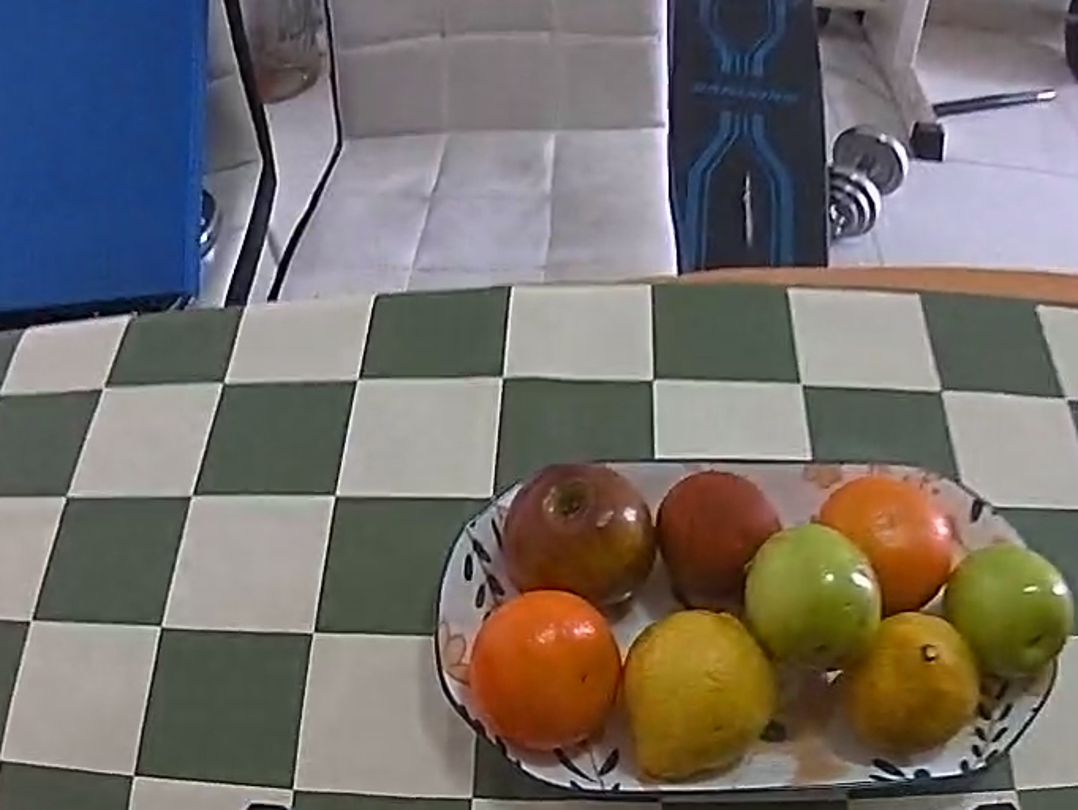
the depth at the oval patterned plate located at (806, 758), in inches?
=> 15.3 in
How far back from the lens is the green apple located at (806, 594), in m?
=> 0.358 m
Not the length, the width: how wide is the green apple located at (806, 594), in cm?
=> 5.1 cm
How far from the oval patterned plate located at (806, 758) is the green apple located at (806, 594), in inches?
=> 3.0 in
